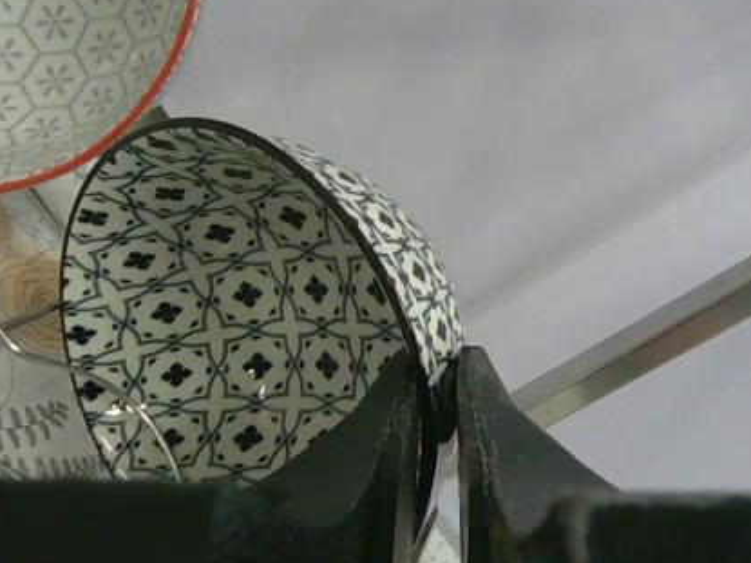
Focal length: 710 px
> Should the end effector go left or right so it's aligned with the black-patterned bowl at (247, 279)?
left
> How far in the gripper's pointing direction does the black-patterned bowl at (247, 279) lie beyond the fingertips (centimetres)?
3.6
